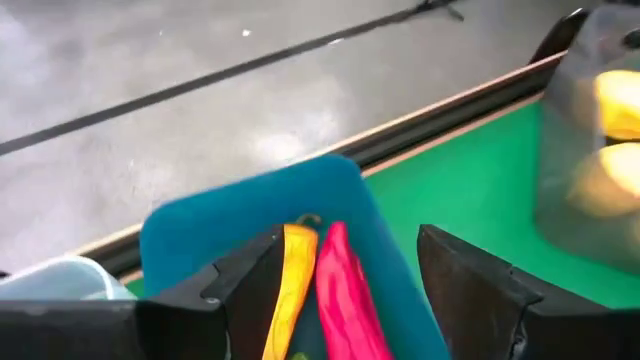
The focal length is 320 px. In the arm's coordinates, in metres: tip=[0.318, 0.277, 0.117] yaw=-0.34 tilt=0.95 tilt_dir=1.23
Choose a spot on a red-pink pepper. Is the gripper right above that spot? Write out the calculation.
Red-pink pepper: pixel (344, 290)
Where the gripper would land: (342, 304)
Offset right in the picture: about 0.002 m
Offset up in the picture: about 0.007 m
Picture right, in the arm's axes = (cos(yaw), sin(yaw)) = (cos(-0.34), sin(-0.34)) = (0.943, -0.333)
Picture up, in the arm's axes = (-sin(yaw), cos(yaw)) = (0.333, 0.943)
Move = offset right * picture right + offset up * picture up = 0.002 * (0.943, -0.333) + 0.007 * (0.333, 0.943) = (0.004, 0.006) m
New position = tip + move = (0.318, 0.277) + (0.004, 0.006) = (0.322, 0.283) m
Distance to move = sqrt(0.004^2 + 0.006^2) = 0.007 m
Lined up (within 0.02 m)? 0.007 < 0.02, so yes
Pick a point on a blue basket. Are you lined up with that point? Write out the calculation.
Blue basket: pixel (200, 225)
Where the gripper would land: (342, 304)
Offset right in the picture: about -0.094 m
Offset up in the picture: about 0.055 m
Picture right, in the arm's axes = (cos(yaw), sin(yaw)) = (cos(-0.34), sin(-0.34)) = (0.943, -0.333)
Picture up, in the arm's axes = (-sin(yaw), cos(yaw)) = (0.333, 0.943)
Move = offset right * picture right + offset up * picture up = -0.094 * (0.943, -0.333) + 0.055 * (0.333, 0.943) = (-0.070, 0.083) m
New position = tip + move = (0.318, 0.277) + (-0.070, 0.083) = (0.248, 0.360) m
Distance to move = sqrt((-0.070)^2 + 0.083^2) = 0.109 m
Lined up (within 0.02 m)? 0.109 >= 0.02, so no
